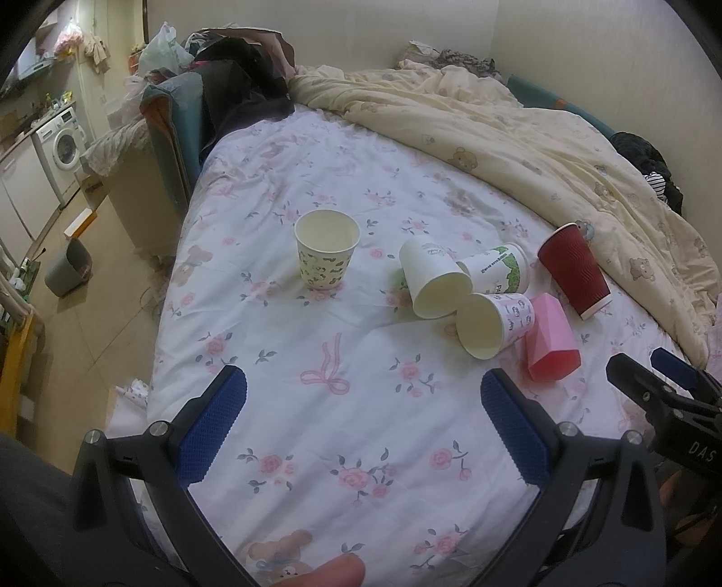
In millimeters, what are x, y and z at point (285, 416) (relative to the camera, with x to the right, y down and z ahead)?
(-68, 110, 219)

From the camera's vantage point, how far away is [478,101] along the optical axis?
0.835m

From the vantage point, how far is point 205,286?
0.279 m

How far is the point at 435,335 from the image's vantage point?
11.68 inches

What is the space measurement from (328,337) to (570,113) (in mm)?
1071

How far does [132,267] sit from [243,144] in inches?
33.35

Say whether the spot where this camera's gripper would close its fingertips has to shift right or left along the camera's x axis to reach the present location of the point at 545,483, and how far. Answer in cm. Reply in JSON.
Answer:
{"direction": "right", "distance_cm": 5.2}

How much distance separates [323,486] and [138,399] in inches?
21.90

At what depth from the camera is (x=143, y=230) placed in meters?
0.702

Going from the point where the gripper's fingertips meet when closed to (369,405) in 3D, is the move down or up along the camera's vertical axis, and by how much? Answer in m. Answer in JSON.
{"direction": "down", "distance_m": 0.070}

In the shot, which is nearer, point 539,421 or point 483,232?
point 539,421

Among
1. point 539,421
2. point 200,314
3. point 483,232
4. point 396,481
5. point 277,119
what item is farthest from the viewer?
point 277,119

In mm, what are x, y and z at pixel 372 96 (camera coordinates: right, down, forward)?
(26, -522, 620)

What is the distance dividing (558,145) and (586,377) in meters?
0.703

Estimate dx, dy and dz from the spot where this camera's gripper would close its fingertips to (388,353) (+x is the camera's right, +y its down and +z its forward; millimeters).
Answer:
(27, 30, 147)

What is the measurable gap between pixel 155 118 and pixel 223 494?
545 millimetres

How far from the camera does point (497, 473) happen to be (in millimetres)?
192

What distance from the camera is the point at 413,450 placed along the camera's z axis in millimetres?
214

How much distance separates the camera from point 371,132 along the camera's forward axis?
2.062ft

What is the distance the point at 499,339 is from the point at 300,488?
221 mm

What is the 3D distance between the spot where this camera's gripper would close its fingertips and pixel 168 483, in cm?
10.1

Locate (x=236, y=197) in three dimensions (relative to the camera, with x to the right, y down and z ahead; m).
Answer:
(-0.203, -0.149, 0.398)

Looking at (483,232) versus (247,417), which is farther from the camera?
(483,232)

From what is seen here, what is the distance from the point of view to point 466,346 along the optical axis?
0.285 meters

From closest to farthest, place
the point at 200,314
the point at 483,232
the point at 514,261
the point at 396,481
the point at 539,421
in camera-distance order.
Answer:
the point at 539,421 < the point at 396,481 < the point at 200,314 < the point at 514,261 < the point at 483,232

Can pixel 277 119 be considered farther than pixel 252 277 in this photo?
Yes

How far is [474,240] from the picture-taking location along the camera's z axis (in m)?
0.409
